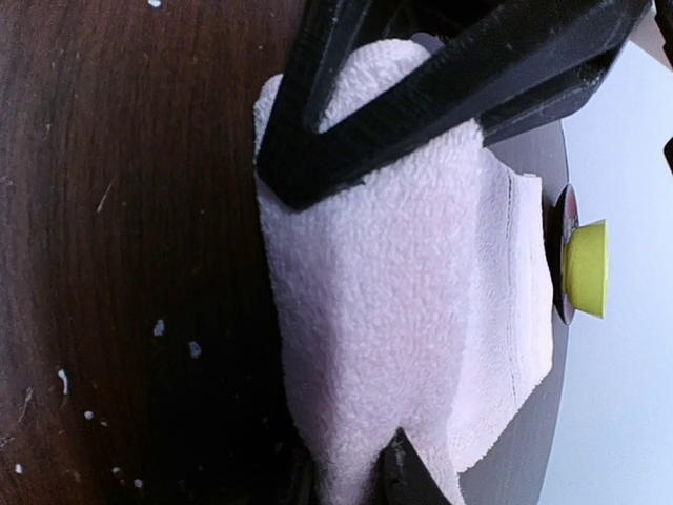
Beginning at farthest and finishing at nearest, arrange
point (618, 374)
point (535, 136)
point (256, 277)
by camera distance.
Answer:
point (618, 374), point (535, 136), point (256, 277)

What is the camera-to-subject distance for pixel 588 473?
0.428 m

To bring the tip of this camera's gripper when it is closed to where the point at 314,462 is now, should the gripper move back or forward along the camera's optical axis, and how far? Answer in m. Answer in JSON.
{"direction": "back", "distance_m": 0.019}

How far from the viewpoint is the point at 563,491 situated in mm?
456

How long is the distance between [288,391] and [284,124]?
6.0 centimetres

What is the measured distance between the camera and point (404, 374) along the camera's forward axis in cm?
7.4

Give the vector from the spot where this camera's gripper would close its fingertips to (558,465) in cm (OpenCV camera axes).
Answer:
(38.1, 32.4, 37.6)

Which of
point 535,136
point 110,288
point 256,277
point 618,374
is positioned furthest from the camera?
point 618,374

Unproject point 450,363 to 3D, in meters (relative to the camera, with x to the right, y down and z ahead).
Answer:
(0.026, 0.027, 0.078)

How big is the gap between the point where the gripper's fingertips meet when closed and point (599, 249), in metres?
0.335

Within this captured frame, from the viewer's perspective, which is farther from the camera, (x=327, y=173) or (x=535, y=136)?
(x=535, y=136)

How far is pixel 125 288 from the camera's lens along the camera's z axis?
0.205 feet

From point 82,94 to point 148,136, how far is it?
0.058 ft

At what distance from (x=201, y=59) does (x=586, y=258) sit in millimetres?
373

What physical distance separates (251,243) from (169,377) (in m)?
0.037

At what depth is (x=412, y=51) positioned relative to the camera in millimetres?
65

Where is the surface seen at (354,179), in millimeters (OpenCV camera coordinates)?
(2, -13, 64)

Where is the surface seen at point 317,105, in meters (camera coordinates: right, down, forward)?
(-0.005, -0.028, 0.066)

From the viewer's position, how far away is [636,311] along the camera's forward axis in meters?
0.394

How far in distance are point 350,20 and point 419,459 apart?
97 mm

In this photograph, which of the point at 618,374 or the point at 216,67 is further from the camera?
the point at 618,374

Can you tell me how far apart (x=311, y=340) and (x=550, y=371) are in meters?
0.413

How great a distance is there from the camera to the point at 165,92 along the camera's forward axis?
67mm

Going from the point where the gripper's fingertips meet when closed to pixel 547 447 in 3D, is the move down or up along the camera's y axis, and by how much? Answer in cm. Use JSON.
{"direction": "down", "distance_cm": 25.2}

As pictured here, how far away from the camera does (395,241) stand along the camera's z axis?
6.7 cm

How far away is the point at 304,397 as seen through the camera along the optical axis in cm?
7.5
